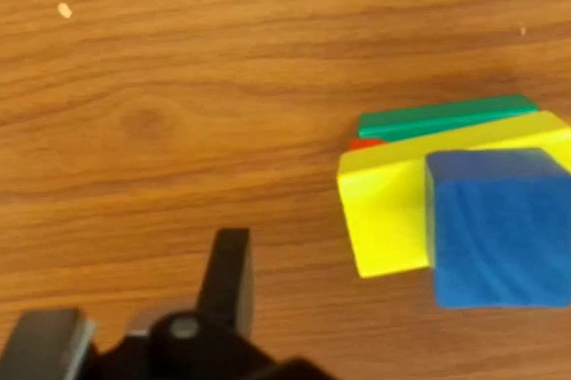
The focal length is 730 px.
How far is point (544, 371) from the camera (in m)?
0.292
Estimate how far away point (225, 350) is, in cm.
10.7
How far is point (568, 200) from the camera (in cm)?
16.5
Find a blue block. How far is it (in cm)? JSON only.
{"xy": [497, 192], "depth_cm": 16.7}
